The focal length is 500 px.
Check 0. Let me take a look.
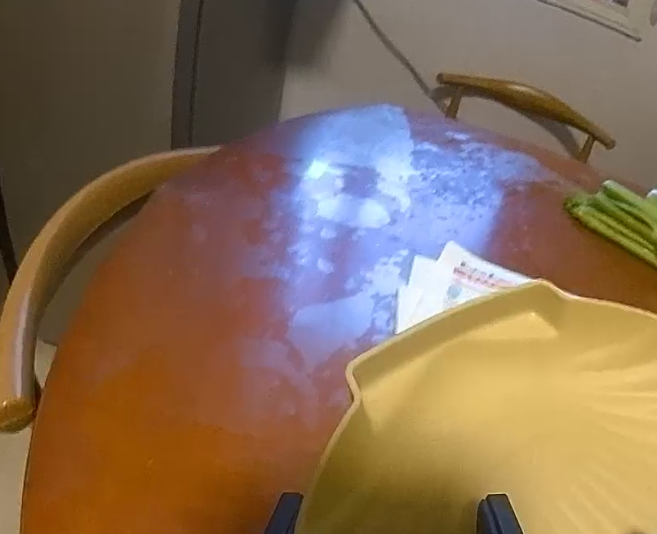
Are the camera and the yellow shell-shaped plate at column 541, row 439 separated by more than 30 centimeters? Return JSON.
{"estimate": false}
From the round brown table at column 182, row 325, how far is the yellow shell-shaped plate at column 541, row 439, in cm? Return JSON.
{"estimate_cm": 21.6}
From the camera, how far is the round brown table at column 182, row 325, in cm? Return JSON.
{"estimate_cm": 28.6}
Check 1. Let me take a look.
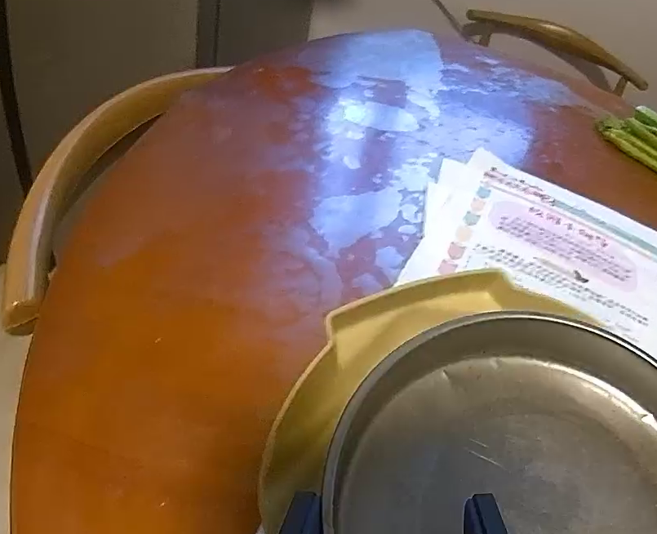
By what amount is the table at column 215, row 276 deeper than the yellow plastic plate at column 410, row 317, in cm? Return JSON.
{"estimate_cm": 6.9}
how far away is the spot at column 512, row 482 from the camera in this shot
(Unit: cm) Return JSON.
{"estimate_cm": 13.3}
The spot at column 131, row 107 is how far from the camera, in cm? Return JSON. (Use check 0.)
{"estimate_cm": 81.2}
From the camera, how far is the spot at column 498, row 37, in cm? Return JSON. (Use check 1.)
{"estimate_cm": 124.0}
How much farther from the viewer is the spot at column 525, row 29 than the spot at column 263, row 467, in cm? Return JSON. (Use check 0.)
{"estimate_cm": 98.0}
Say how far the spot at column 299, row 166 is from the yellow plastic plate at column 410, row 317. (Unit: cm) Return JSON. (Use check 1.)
{"estimate_cm": 18.5}
